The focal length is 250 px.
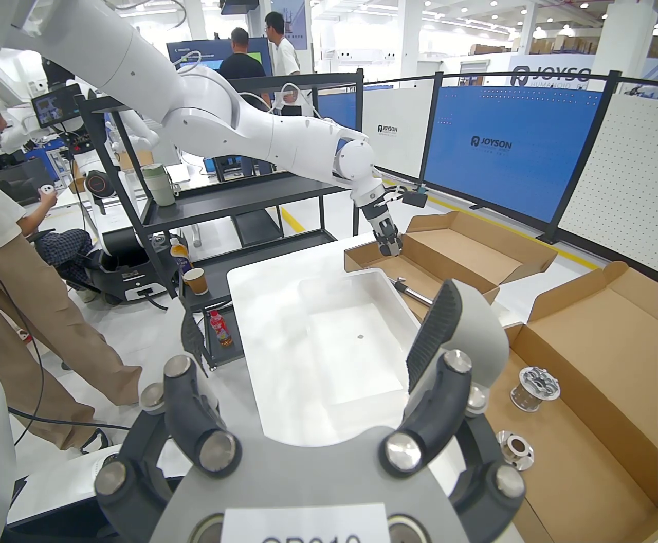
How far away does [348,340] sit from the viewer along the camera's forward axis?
504 millimetres

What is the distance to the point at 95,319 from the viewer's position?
1573 mm

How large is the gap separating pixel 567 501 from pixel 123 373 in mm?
1384

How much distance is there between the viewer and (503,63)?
264.8cm

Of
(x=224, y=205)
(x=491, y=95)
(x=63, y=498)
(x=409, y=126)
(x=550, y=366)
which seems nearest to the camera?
(x=550, y=366)

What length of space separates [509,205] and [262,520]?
8.853ft

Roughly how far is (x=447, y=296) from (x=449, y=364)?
2.7cm

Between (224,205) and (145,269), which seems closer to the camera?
(224,205)

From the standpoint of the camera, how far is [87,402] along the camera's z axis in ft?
3.627

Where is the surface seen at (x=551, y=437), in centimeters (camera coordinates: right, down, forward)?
(35.1, 25.8, 34.0)

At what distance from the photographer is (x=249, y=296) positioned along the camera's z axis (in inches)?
24.93

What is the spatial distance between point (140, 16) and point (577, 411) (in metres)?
5.605

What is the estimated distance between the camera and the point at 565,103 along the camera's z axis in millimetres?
1531

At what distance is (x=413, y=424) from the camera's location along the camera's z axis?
63 millimetres

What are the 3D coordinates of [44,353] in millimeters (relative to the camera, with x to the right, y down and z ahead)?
(-1616, 514, 1359)

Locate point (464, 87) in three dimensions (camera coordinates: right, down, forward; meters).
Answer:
(1.326, -1.626, 2.132)

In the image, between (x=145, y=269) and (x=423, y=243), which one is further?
(x=145, y=269)

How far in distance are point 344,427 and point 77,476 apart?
714 millimetres

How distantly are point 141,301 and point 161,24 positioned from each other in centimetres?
419.5

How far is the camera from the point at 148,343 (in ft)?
4.614

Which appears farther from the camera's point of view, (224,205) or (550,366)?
(224,205)

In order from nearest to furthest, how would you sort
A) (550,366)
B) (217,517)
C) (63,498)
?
(217,517) → (550,366) → (63,498)

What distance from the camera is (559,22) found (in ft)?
8.897
